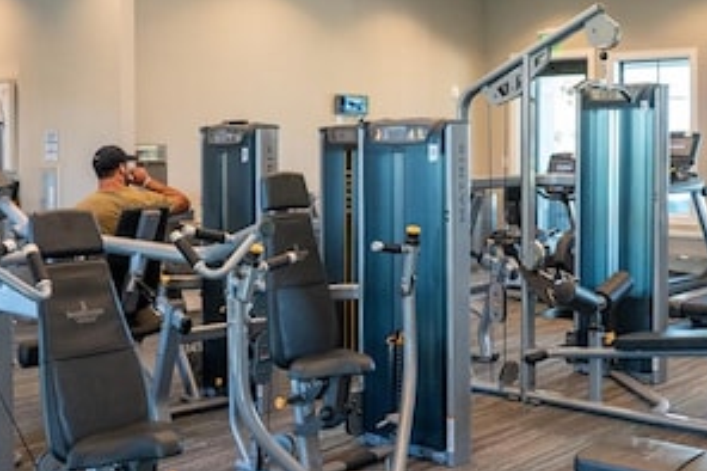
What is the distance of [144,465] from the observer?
3287 mm

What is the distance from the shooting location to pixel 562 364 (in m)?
6.96

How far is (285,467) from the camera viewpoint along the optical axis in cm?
412

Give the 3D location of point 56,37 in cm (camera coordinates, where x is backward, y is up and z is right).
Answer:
(-884, 167, -248)

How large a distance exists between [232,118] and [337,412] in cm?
573

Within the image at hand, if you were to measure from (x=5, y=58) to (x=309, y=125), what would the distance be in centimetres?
280

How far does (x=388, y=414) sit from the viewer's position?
513 cm

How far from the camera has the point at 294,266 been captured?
14.6ft

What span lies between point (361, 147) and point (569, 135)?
24.3ft

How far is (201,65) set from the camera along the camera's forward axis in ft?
30.5

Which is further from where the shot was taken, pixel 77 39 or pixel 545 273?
pixel 77 39

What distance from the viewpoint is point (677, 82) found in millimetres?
10593

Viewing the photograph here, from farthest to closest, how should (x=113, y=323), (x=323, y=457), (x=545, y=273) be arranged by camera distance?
(x=545, y=273) → (x=323, y=457) → (x=113, y=323)

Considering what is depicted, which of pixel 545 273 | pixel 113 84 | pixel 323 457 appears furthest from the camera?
pixel 113 84

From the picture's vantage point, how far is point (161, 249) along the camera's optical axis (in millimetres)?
4057

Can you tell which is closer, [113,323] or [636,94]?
[113,323]

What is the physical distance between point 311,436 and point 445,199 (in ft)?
3.98

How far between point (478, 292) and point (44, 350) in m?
4.39

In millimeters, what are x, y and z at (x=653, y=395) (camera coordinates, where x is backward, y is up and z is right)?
(-5570, -888, 1662)

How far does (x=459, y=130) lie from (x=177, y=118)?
4.96 meters

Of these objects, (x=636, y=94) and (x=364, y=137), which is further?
(x=636, y=94)

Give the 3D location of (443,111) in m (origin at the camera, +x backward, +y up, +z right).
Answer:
(-11.85, 1.45, 1.05)

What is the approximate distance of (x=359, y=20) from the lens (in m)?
10.7
